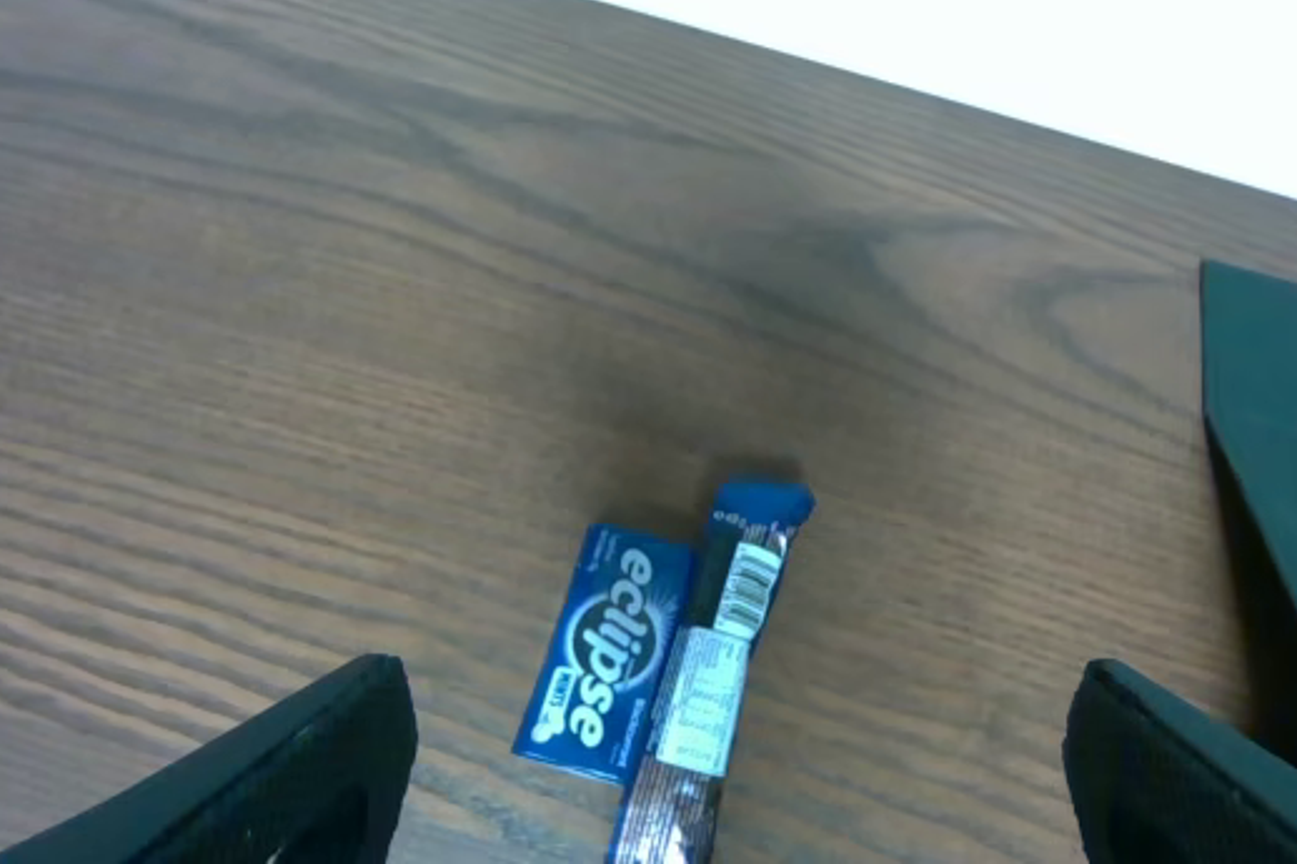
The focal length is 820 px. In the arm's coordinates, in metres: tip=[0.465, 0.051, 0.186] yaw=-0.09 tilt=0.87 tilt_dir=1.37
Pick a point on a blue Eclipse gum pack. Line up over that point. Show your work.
Blue Eclipse gum pack: pixel (587, 717)
Where the gripper would land: (657, 742)
Error right in the picture ≈ -0.022 m
Error up in the picture ≈ 0.007 m
Picture right, in the arm's axes = (cos(yaw), sin(yaw)) = (cos(-0.09), sin(-0.09)) = (0.996, -0.090)
Picture up, in the arm's axes = (-sin(yaw), cos(yaw)) = (0.090, 0.996)
Move = error right * picture right + error up * picture up = -0.022 * (0.996, -0.090) + 0.007 * (0.090, 0.996) = (-0.021, 0.009) m
New position = tip + move = (0.465, 0.051) + (-0.021, 0.009) = (0.444, 0.060) m
Length of the move = sqrt((-0.021)^2 + 0.009^2) = 0.023 m
Already lined up (within 0.02 m)? 0.023 >= 0.02, so no
